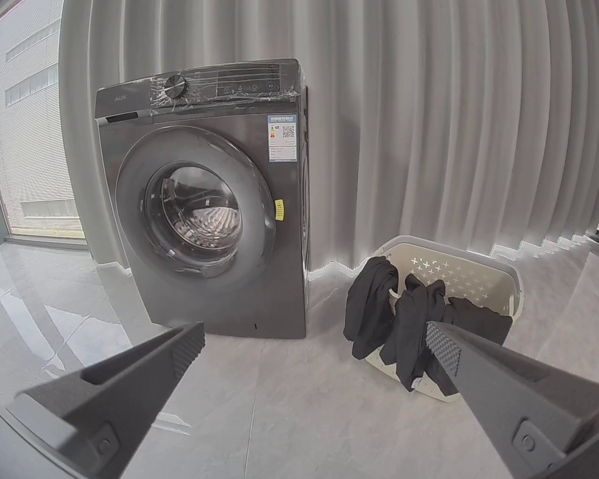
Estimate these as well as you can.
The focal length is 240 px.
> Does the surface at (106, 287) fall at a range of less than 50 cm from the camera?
nope
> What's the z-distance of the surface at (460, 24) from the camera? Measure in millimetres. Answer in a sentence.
Along the camera's viewing axis, the surface at (460, 24) is 647 mm out.
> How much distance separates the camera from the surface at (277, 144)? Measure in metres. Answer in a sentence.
Relative to the camera, the surface at (277, 144) sits at a depth of 0.533 m.
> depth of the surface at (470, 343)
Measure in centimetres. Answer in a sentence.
The surface at (470, 343) appears at a camera distance of 8.0 cm.
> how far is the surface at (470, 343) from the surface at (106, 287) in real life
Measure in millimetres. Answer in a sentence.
distance from the surface at (106, 287) to the surface at (470, 343) is roughly 1455 mm
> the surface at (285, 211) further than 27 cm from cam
yep
